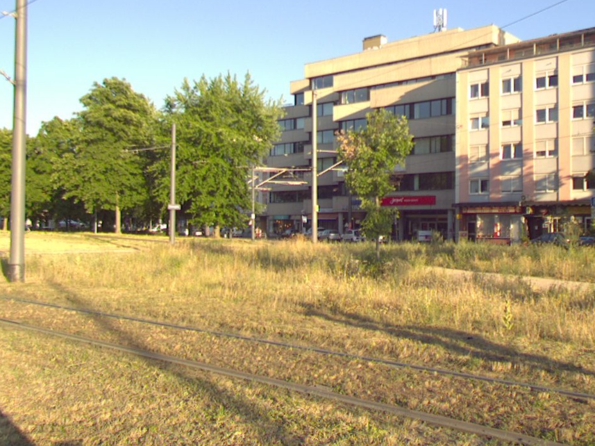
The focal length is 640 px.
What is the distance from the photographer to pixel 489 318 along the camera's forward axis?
10356mm

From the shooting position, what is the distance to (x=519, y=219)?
184 feet

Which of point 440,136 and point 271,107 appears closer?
point 271,107

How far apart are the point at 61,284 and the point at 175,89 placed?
161 ft

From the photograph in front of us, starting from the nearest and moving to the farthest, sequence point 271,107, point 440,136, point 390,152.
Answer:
1. point 390,152
2. point 271,107
3. point 440,136

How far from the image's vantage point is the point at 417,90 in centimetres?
7005

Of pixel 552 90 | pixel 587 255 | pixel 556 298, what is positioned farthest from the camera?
pixel 552 90

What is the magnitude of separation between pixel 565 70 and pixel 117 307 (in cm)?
5035

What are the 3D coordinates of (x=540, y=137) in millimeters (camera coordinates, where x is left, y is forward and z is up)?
(-21177, 54534, 7267)

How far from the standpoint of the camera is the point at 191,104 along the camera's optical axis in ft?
210

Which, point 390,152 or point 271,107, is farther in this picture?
point 271,107

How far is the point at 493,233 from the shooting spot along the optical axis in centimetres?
5775

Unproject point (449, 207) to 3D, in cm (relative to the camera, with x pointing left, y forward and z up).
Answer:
(-1619, 6732, 161)

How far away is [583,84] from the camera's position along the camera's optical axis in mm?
52047

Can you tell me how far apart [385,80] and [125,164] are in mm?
33057

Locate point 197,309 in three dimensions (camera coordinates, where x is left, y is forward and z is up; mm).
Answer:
(1837, 11963, -1554)

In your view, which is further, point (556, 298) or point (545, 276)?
point (545, 276)

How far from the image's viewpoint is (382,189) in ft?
57.6

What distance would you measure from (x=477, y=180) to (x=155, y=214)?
116 feet

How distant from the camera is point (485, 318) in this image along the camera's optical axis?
34.0 feet

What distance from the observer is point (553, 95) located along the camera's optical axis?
5389cm

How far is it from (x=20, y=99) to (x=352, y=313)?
37.4ft

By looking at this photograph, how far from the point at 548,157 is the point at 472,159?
7310mm
